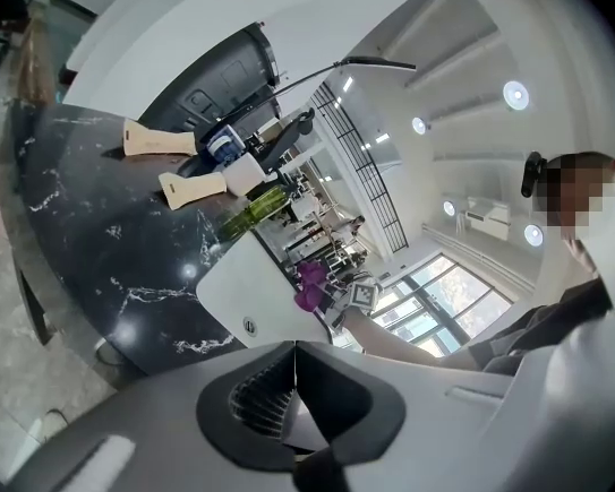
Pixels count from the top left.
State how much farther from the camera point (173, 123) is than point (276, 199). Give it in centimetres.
~25.7 cm
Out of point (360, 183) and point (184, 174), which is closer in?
point (184, 174)
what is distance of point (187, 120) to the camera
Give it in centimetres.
~76.2 cm
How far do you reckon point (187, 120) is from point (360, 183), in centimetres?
~549.9 cm
